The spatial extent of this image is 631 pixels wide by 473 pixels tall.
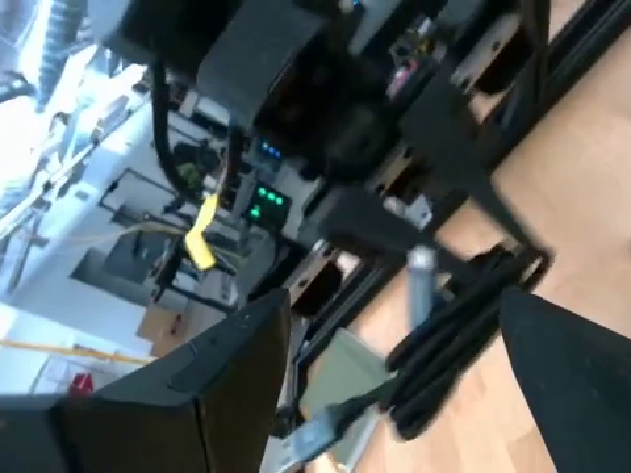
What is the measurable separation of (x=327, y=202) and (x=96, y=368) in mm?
6307

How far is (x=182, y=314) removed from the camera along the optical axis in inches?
246.46

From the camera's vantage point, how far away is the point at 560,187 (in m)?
0.383

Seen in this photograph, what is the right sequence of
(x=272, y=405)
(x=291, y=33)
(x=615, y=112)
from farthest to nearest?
1. (x=615, y=112)
2. (x=291, y=33)
3. (x=272, y=405)

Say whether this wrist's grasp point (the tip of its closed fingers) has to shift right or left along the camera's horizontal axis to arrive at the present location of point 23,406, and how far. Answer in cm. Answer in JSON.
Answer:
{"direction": "left", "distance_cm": 4.5}

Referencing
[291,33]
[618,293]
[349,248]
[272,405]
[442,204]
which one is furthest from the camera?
[442,204]

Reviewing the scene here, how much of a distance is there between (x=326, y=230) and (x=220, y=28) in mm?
102

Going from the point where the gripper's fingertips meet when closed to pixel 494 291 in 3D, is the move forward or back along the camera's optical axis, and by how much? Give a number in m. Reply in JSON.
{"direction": "forward", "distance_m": 0.027}

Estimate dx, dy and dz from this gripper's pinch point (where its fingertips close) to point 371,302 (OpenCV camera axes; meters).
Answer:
(0.060, 0.075, 0.494)

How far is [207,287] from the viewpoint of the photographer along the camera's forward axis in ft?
17.636

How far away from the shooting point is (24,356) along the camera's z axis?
5106 mm

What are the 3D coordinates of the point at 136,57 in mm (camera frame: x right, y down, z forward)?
(-78, -79, 195)

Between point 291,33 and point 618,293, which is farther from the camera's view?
point 618,293

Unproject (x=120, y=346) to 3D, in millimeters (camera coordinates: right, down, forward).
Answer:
(-2470, 1404, 5668)

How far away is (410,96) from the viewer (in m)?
0.188

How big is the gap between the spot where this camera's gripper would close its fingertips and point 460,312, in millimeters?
34

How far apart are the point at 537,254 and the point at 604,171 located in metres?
0.270

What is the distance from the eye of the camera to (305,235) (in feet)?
0.691

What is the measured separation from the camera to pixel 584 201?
351mm

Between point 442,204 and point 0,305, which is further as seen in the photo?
point 0,305

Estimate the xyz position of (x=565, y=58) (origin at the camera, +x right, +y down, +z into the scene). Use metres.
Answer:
(0.273, -0.194, 0.438)

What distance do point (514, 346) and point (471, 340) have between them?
3.4 cm

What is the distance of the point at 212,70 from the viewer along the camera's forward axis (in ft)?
0.604

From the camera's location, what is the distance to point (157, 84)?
20.7 centimetres

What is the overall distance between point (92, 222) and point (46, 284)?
934 mm

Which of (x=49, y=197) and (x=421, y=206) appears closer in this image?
(x=421, y=206)

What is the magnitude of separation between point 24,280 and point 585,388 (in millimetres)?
6485
